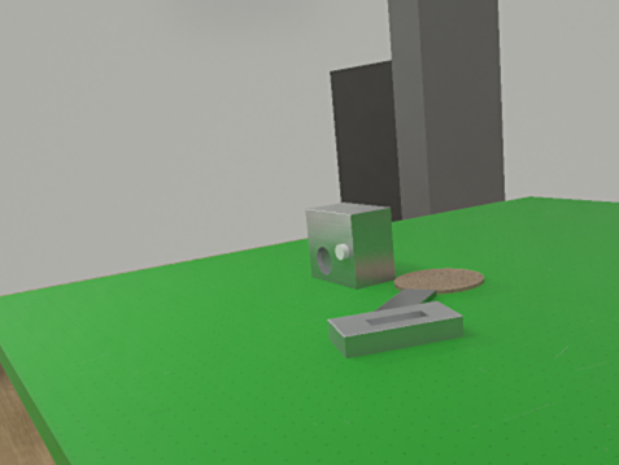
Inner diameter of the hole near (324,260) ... 3 cm
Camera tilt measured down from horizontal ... 9 degrees
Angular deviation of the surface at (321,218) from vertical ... 1 degree
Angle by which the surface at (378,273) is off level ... 90 degrees
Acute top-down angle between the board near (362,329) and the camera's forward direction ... 78 degrees
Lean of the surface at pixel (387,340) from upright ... 0 degrees
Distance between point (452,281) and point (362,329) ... 20 cm
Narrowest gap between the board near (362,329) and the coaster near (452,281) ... 8 cm
